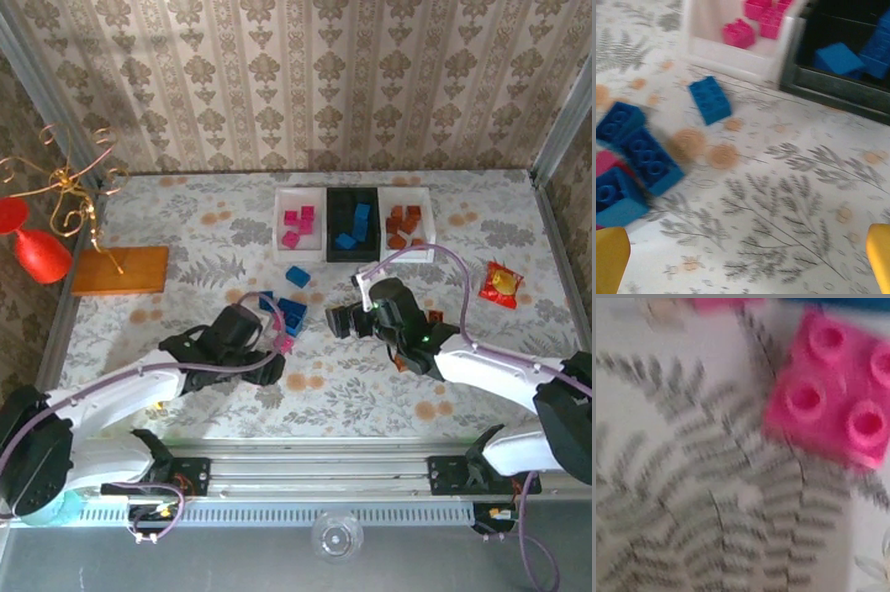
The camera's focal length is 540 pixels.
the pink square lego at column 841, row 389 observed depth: 5.2 in
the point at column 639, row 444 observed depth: 5.9 in
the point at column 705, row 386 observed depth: 6.0 in
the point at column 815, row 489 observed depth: 5.8 in
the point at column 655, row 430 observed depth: 5.9 in
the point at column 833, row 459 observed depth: 5.7 in
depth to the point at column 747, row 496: 5.8 in
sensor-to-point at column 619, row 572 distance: 5.6 in
